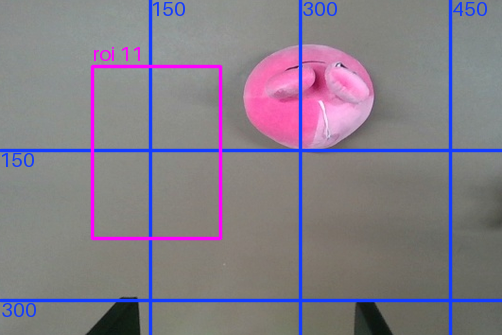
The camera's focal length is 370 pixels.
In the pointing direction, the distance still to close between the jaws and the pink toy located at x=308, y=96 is 0.309 meters.
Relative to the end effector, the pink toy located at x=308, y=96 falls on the right.
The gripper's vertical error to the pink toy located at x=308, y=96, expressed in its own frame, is 0.147 meters up.
